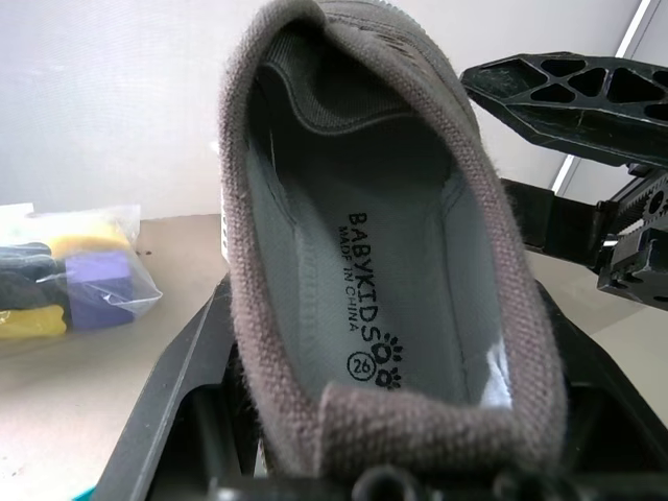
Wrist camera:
<question>Determine whether the insole near (365,303) or the point at (159,421) is closer to the camera. Answer in JSON.</question>
<answer>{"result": "point at (159,421)"}</answer>
<question>Determine whether the point at (115,39) or the point at (63,462) is closer to the camera. Answer in JSON.</question>
<answer>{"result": "point at (63,462)"}</answer>
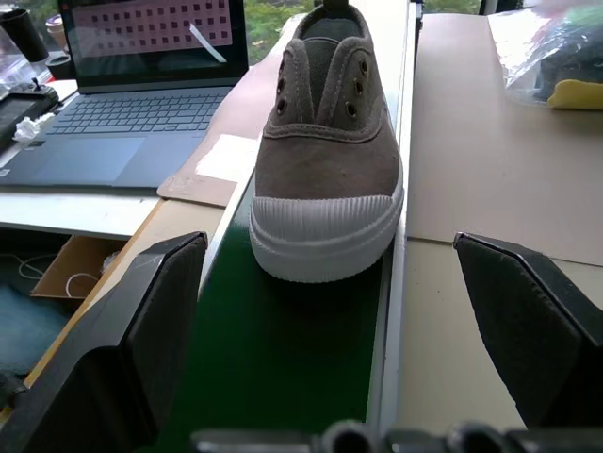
<question>Determine whether the point at (236,163) or the point at (476,101) is closer to the camera. Answer in JSON.</question>
<answer>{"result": "point at (236,163)"}</answer>
<question>Determine whether the point at (502,220) or the point at (77,22) is closer to the camera. Answer in JSON.</question>
<answer>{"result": "point at (502,220)"}</answer>
